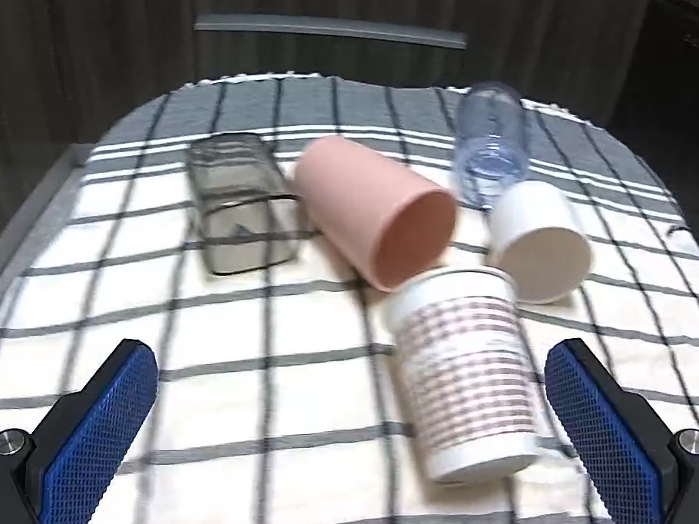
In reality, the pink cup at column 384, row 216 is 0.07 metres wide.
The estimate for the length of the pink cup at column 384, row 216 is 0.12 metres.
The pink cup at column 384, row 216 and the white cup at column 541, row 247 are 0.10 metres apart.
